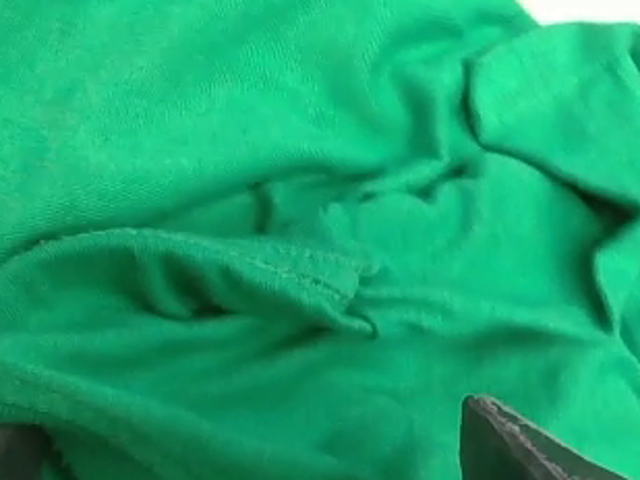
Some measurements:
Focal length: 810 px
- what is distance of the point at (636, 48) to the camera
Use cm.
= 27.3
- Straight-line distance, the point at (42, 69) to the point at (7, 13)? Use cm.
= 1.3
- Is the point at (297, 325) nearer to the camera than the point at (7, 13), or the other way round?
= point at (7, 13)
- Tell me how far into the scene the point at (253, 189) sits, measured from the camera. Use cm.
= 19.3
- distance camera the point at (143, 158)
Use cm.
= 17.4
- Work out how far the point at (71, 392) is from the camera's viewpoint. Use cm.
= 15.5
- What's the distance to the point at (42, 69) from the camera position? Use cm.
= 16.6
- I want to know how far the point at (636, 48) is from the point at (143, 158). Use cm.
= 17.9
